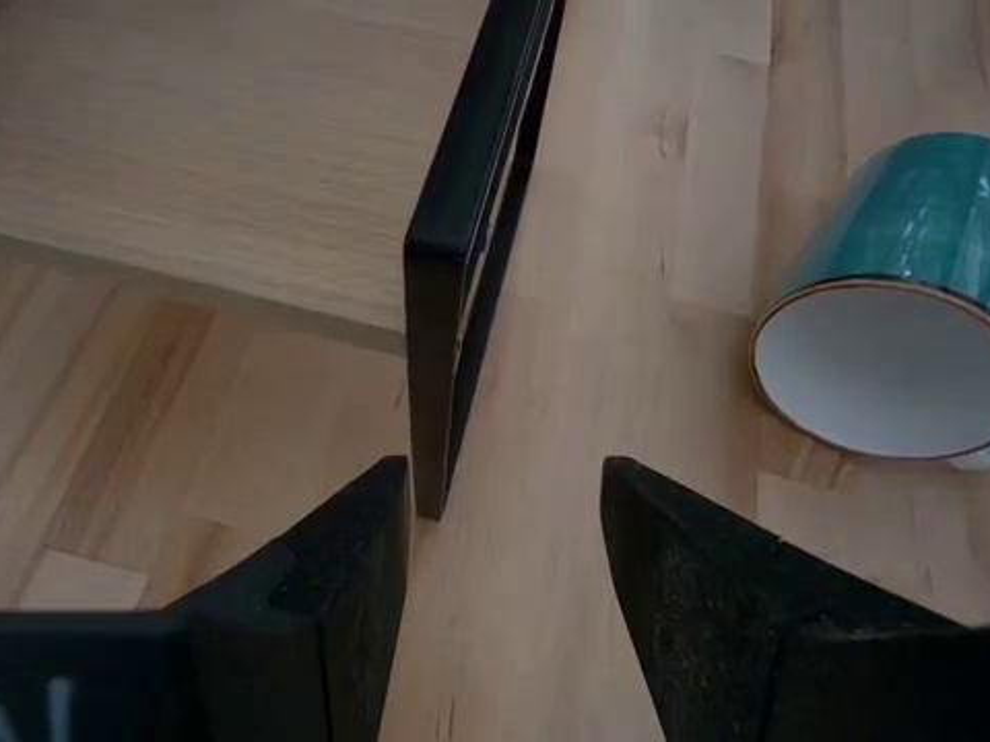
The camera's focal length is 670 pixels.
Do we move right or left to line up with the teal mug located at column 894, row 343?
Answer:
To bring the tool in line with the teal mug located at column 894, row 343, nudge it right.
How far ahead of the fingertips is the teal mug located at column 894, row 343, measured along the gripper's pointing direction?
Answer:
Projected onto the approach axis, the distance from the fingertips to the teal mug located at column 894, row 343 comes to 5.6 in.
